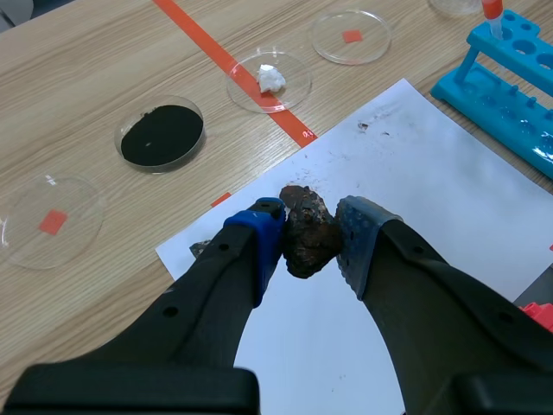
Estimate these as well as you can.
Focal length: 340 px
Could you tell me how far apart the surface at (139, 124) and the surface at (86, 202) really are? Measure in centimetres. 9.6 cm.
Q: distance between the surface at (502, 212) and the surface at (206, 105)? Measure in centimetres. 29.7 cm.
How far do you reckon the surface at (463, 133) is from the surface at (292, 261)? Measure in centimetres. 26.6 cm.
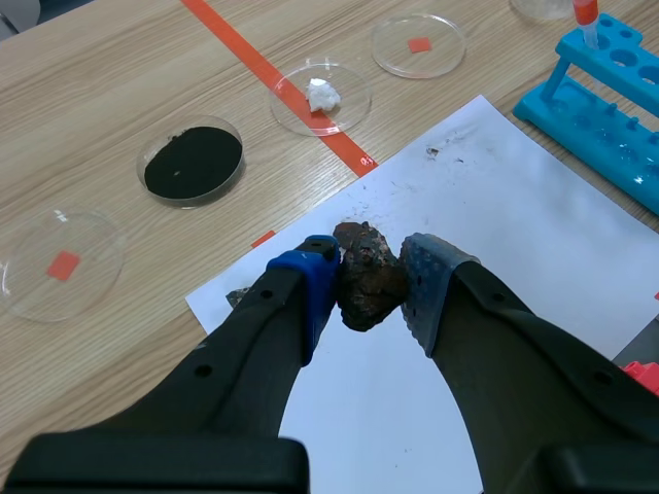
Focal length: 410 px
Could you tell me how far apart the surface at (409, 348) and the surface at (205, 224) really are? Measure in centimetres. 17.7 cm.
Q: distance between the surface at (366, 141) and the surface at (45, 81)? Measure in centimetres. 32.2 cm.
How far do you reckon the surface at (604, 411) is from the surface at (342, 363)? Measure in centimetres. 20.2 cm.
